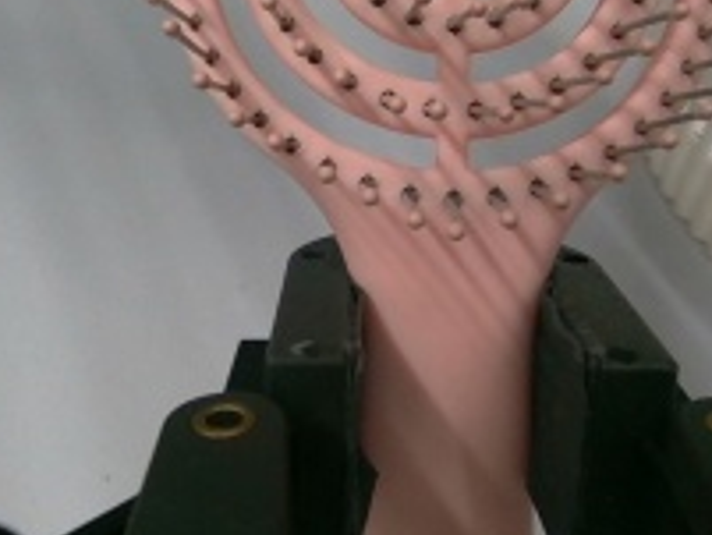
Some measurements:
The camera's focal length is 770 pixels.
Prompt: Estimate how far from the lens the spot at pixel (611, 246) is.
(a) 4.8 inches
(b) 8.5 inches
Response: b

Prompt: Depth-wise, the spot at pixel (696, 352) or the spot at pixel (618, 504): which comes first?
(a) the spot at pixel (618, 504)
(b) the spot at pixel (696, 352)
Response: a

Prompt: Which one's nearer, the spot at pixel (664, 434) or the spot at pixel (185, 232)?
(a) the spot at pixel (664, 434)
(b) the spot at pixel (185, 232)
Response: a

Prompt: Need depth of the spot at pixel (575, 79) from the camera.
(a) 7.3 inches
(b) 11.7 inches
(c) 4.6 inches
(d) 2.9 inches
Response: d

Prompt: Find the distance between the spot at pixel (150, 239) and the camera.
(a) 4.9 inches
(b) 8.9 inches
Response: b

